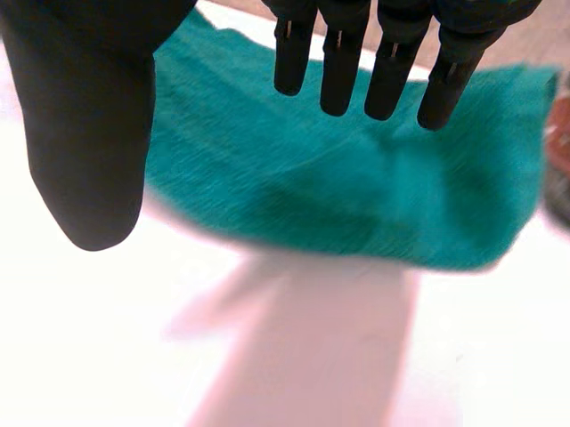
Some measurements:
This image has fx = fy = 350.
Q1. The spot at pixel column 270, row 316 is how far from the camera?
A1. Depth: 17.3 cm.

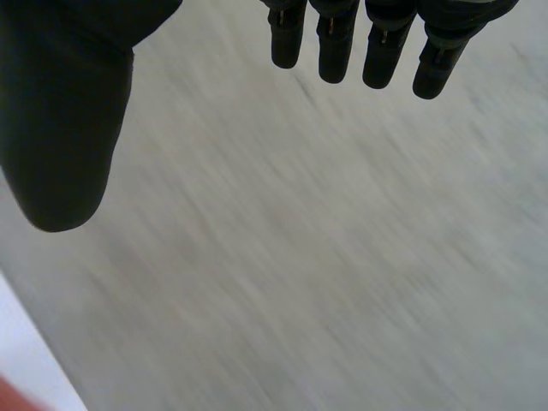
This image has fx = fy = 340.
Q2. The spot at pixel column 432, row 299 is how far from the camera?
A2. Depth: 59.6 cm.

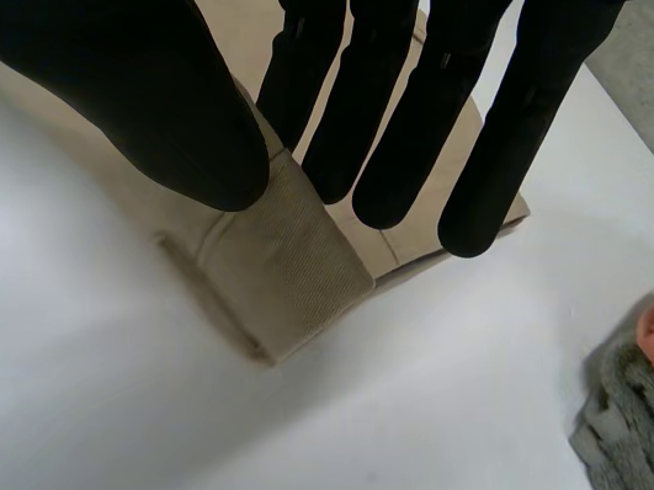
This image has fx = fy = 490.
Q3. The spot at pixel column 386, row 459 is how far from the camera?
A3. Depth: 25.2 cm.

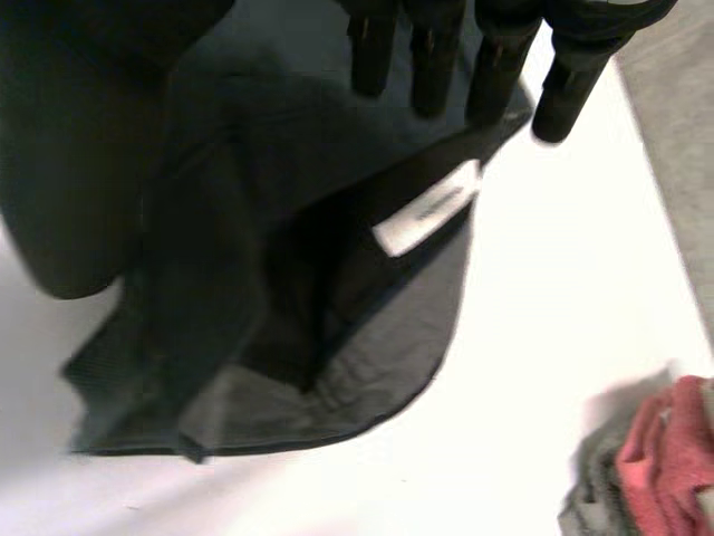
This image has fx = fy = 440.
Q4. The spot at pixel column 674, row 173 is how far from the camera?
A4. Depth: 60.8 cm.

